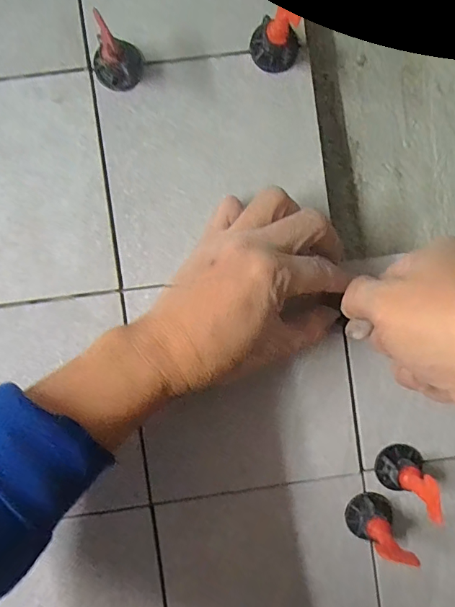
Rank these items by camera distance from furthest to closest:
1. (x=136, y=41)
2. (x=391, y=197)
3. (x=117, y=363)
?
1. (x=391, y=197)
2. (x=136, y=41)
3. (x=117, y=363)

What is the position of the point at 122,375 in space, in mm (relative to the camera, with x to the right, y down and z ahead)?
(-55, 38, 241)

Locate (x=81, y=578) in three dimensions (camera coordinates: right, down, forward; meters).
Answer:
(-0.102, 0.193, 0.316)

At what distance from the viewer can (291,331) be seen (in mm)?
278

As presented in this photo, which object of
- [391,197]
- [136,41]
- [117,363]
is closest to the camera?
[117,363]

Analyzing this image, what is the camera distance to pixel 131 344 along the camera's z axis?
0.250 metres

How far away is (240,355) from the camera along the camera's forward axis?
25.6cm

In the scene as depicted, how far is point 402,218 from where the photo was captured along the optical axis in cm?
34.6

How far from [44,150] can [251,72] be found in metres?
0.153

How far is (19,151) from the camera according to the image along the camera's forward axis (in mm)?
318

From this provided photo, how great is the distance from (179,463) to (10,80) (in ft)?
0.949

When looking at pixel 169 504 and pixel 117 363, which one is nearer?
pixel 117 363

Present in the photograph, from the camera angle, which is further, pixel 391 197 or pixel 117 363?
pixel 391 197

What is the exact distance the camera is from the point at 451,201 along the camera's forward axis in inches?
13.72

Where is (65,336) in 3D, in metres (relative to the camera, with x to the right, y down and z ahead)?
(-0.112, 0.023, 0.314)

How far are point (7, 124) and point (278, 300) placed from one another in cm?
22.5

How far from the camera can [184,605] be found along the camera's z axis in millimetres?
320

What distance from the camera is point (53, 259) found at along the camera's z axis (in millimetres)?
317

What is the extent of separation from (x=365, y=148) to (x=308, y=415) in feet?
0.664

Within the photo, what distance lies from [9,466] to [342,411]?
0.709 feet

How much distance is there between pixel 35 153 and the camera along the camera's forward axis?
0.316 meters

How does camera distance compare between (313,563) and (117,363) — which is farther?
(313,563)

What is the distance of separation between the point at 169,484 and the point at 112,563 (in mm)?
68
